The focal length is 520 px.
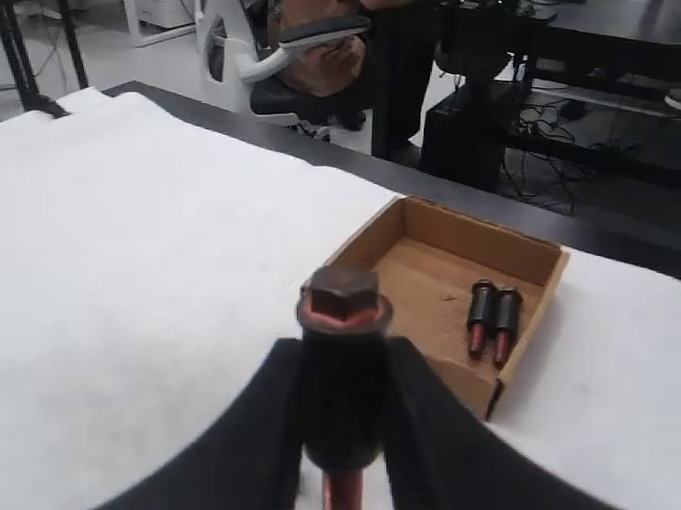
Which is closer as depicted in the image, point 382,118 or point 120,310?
point 120,310

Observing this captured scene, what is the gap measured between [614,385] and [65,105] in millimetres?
726

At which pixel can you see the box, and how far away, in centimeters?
(532, 256), 43.4 centimeters

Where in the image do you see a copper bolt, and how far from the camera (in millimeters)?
[343,303], 104 millimeters

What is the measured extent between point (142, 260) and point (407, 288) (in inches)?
9.19

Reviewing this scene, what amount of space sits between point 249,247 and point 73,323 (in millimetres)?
154

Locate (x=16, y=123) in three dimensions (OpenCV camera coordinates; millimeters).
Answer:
(-420, -139, 678)

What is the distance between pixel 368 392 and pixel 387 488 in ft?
0.743

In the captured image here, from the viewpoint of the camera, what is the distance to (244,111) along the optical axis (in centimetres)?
153.2

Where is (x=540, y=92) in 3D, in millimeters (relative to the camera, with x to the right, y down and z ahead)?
(962, -676, 2556)

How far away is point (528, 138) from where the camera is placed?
81.07 inches

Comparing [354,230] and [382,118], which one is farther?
[382,118]

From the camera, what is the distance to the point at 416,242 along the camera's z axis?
48.7cm

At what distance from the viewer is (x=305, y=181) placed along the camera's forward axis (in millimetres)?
578

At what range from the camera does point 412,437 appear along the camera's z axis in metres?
0.082

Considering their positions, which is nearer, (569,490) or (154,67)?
(569,490)

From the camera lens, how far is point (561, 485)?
6.5 cm

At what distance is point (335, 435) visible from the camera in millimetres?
109

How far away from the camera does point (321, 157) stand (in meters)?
0.629
